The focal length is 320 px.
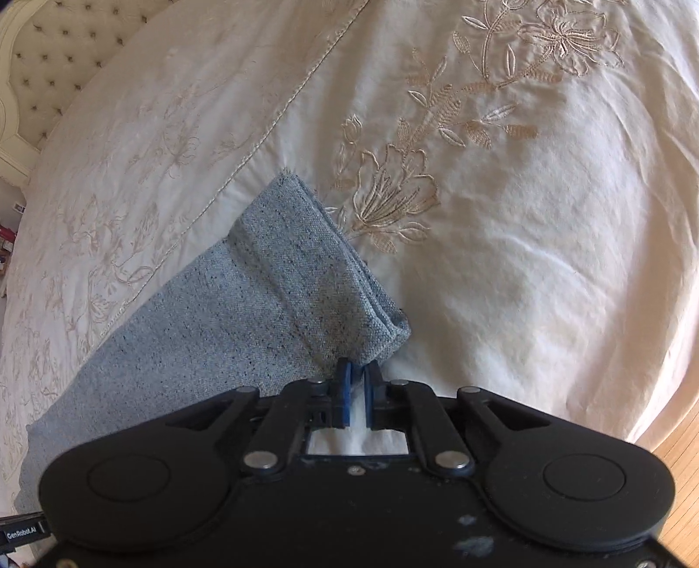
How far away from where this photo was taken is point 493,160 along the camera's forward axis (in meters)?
0.139

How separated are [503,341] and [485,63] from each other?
0.146m

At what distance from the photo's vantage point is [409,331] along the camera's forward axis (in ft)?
0.521

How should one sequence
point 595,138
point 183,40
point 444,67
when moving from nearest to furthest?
point 595,138 → point 444,67 → point 183,40

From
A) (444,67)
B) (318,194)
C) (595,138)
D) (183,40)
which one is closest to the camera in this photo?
(595,138)

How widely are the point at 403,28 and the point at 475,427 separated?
22.8 centimetres

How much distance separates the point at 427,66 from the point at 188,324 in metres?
0.241

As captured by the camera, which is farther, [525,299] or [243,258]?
[243,258]

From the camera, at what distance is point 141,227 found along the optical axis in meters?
0.309

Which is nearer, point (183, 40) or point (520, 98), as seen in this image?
point (520, 98)

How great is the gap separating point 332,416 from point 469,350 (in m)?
0.076

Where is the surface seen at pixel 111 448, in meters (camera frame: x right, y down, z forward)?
(-0.053, 0.034, 0.048)

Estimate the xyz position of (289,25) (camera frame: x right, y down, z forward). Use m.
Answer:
(-0.085, -0.316, 0.291)

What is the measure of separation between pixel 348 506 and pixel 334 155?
0.200 metres

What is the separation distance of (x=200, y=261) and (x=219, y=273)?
0.085 ft

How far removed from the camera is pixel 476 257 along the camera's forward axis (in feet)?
0.468

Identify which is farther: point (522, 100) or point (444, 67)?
point (444, 67)

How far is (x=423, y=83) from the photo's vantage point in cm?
16.2

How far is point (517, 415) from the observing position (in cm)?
7.3

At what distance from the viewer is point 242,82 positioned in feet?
1.058

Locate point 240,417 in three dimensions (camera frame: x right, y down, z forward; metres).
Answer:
(-0.031, 0.033, 0.074)

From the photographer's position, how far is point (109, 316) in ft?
0.904

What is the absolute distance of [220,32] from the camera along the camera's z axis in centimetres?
48.4
